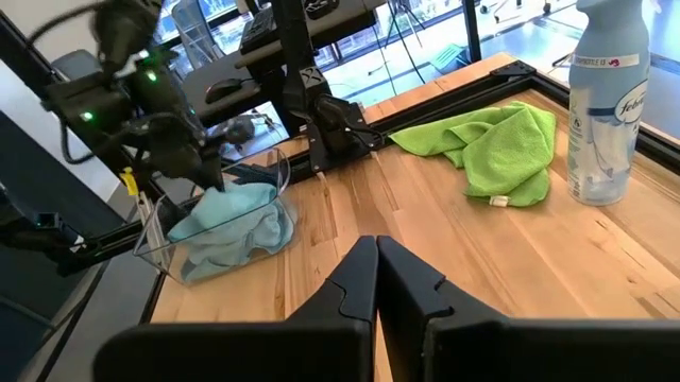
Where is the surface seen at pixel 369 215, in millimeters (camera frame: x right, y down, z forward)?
(34, 38, 528)

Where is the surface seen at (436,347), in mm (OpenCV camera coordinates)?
(14, 25, 55)

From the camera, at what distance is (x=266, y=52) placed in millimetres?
955

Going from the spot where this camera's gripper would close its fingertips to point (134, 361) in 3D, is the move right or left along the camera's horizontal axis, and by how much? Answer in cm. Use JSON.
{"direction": "left", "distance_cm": 3.2}

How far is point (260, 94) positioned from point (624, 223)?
36.21 inches

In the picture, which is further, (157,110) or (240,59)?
(240,59)

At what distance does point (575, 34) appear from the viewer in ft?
8.330

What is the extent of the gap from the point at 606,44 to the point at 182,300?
24.26 inches

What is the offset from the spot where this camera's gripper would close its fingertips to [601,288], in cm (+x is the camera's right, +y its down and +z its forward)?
(23.8, 7.6, 22.3)

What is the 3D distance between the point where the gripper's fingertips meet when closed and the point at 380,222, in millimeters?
404

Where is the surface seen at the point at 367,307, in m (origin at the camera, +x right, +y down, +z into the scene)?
(0.004, 0.021, 0.064)

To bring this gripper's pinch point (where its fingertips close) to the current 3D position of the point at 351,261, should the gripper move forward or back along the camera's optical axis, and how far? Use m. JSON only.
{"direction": "back", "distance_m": 0.025}

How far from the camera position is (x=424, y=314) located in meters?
0.061

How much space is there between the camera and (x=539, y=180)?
44.6 cm

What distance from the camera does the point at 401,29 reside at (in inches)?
135.32

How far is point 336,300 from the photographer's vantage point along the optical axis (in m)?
0.065

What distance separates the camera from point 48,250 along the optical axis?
682mm

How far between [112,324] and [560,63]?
10.578 ft

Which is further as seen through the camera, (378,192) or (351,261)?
(378,192)

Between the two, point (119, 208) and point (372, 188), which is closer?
point (372, 188)

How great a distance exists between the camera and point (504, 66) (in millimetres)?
673

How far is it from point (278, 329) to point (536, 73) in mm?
722

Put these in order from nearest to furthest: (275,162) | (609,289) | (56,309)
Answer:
1. (609,289)
2. (275,162)
3. (56,309)

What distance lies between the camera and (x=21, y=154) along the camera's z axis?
2114 mm

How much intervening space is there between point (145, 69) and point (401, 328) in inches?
18.38

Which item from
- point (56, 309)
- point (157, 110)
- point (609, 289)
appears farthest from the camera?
point (56, 309)

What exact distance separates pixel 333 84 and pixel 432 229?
120.42 inches
